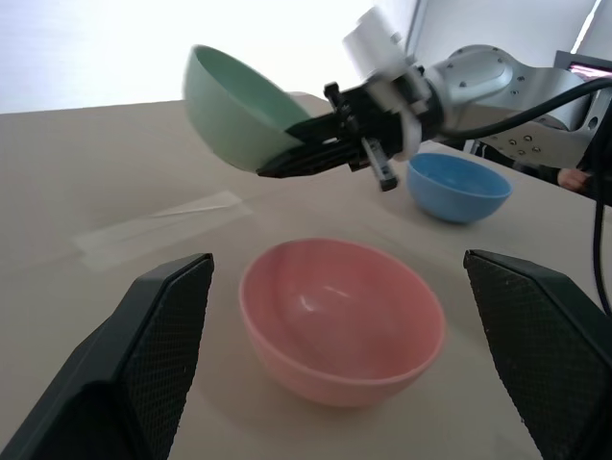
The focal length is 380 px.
Q: Does the surface at (475, 174) or the surface at (377, 354) sit farther from the camera?
1) the surface at (475, 174)
2) the surface at (377, 354)
A: 1
Q: I need to know if the green bowl @ (234, 110) is closer than 14 cm to the camera.
1) No
2) Yes
A: 1
Q: Taking depth into account, what's the distance between the green bowl @ (234, 110) and the surface at (475, 174)?
1) 23.5 cm
2) 39.0 cm
A: 2
Q: How far is the surface at (409, 257) beyond the surface at (179, 289) as seen from the camera?
1) 58.9 cm
2) 16.5 cm
3) 31.2 cm
A: 3
